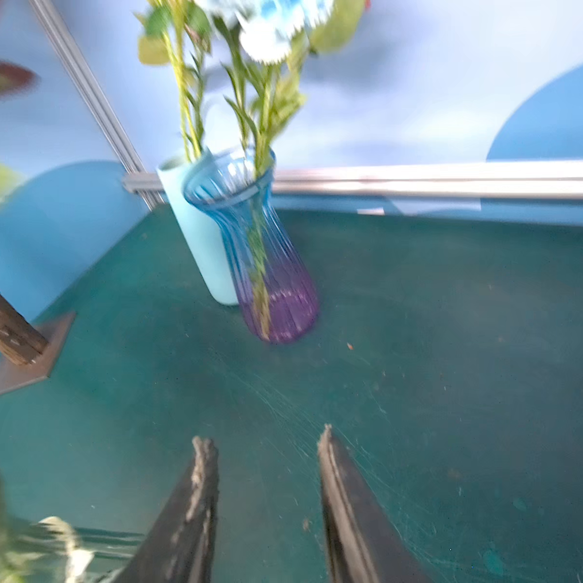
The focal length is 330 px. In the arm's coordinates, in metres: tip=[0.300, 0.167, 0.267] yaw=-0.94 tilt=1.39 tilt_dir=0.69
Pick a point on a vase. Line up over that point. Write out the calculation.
Vase: at (276, 290)
Going straight down, the gripper lands: below the image
Gap right in the image ≈ -0.029 m
Gap up in the image ≈ 0.257 m
Image right, in the arm's axes = (cos(yaw), sin(yaw)) = (cos(-0.94), sin(-0.94)) = (0.590, -0.808)
Image up, in the arm's axes = (-sin(yaw), cos(yaw)) = (0.808, 0.590)
Move = gap right × image right + gap up × image up = -0.029 × (0.590, -0.808) + 0.257 × (0.808, 0.590) = (0.191, 0.175) m
Goal = tip + move = (0.300, 0.167) + (0.191, 0.175) = (0.491, 0.342) m
Length of the move = √(0.191² + 0.175²) = 0.259 m
Already lined up (within 0.02 m)? 0.259 ≥ 0.02, so no
